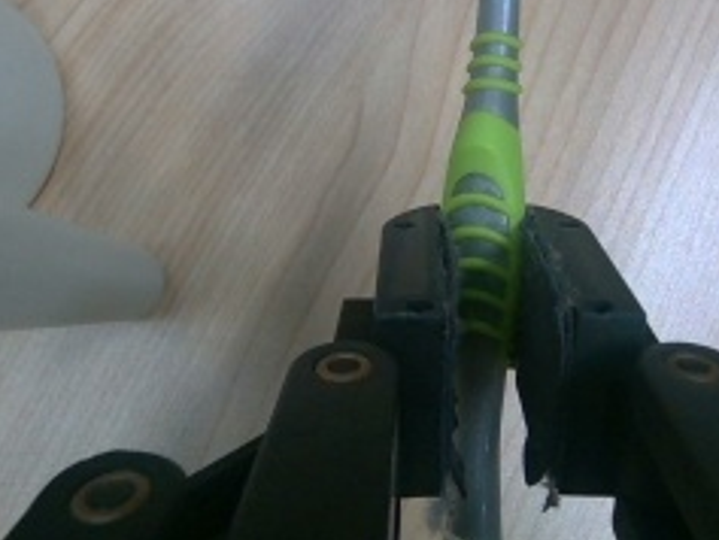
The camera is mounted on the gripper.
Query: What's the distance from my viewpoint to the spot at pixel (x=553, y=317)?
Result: 7.8 cm.
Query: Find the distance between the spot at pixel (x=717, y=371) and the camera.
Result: 6.8 cm.
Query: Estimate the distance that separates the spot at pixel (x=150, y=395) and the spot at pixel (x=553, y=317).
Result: 11.2 cm.
